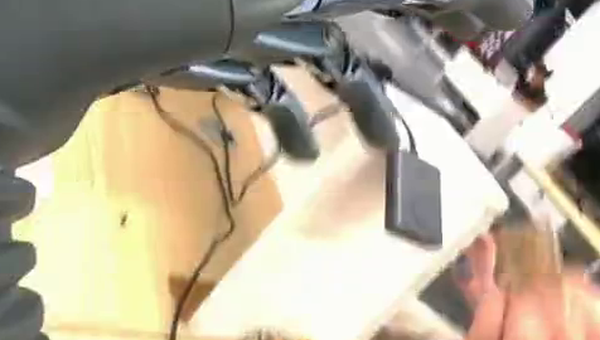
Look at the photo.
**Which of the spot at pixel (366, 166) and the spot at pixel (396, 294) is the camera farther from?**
spot at pixel (396, 294)

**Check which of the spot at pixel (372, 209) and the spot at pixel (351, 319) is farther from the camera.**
spot at pixel (351, 319)

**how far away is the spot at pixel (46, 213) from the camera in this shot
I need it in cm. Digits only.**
49.2

